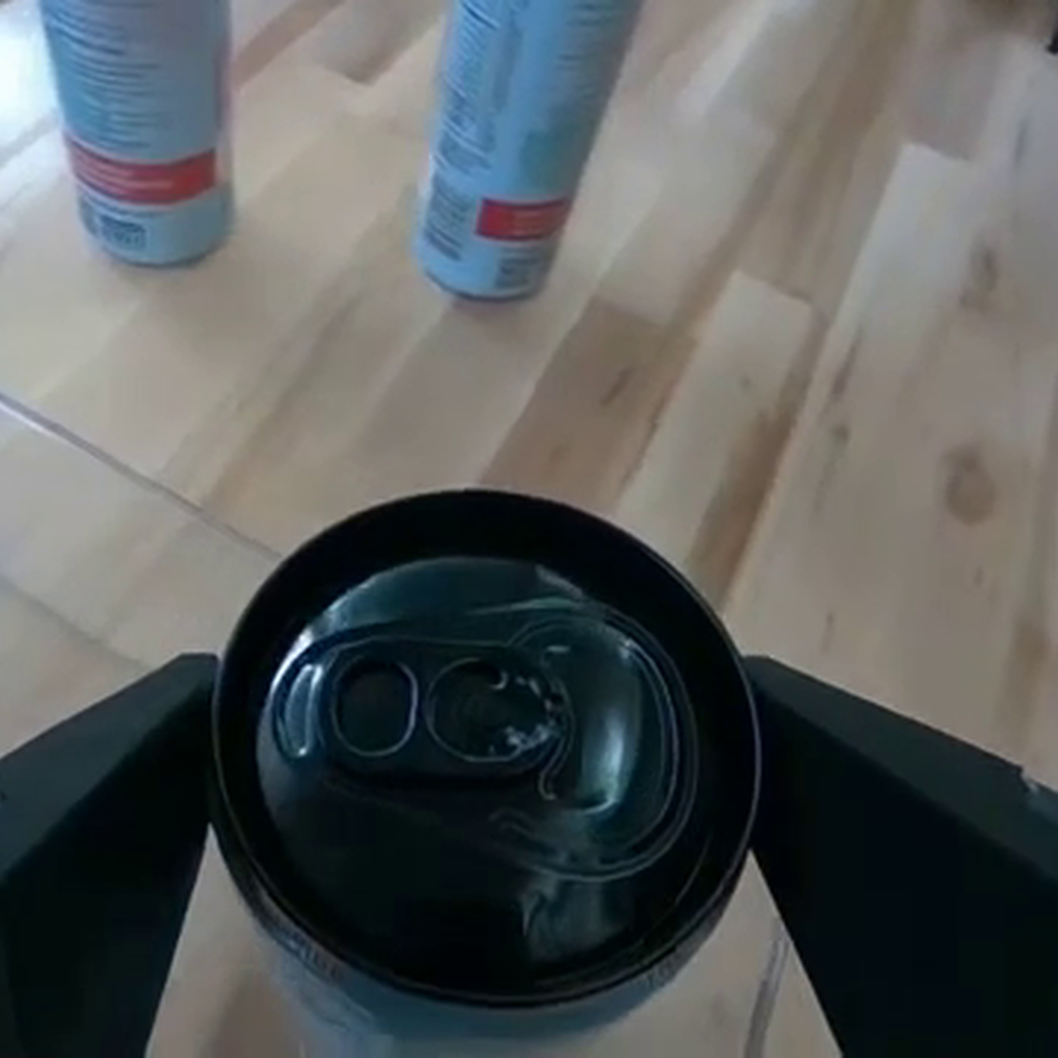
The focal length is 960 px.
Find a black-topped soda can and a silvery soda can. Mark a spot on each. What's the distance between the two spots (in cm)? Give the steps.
Black-topped soda can: pixel (489, 736), depth ~ 9.1 cm
Silvery soda can: pixel (142, 48), depth ~ 28.5 cm
Difference across the image ~ 18.7 cm
Depth difference = 28.5 - 9.1 = 19.4 cm
Total distance = sqrt(difference across the image**2 + depth difference**2) = sqrt(18.7**2 + 19.4**2) = 26.9 cm
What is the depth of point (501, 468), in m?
0.308
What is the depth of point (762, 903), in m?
0.248
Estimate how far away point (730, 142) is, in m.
0.407
